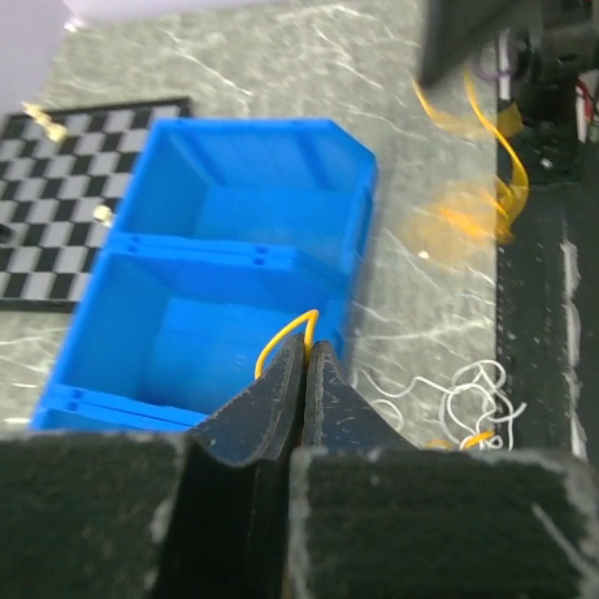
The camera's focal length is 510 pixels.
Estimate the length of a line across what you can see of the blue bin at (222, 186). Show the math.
Real size ≈ 24.7 cm
Edges: (137, 167), (371, 207)
Size in the image = √((371 − 137)² + (207 − 167)²) = 237 px
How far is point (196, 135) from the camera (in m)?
0.546
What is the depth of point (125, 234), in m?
0.495
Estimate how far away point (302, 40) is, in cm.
70.5
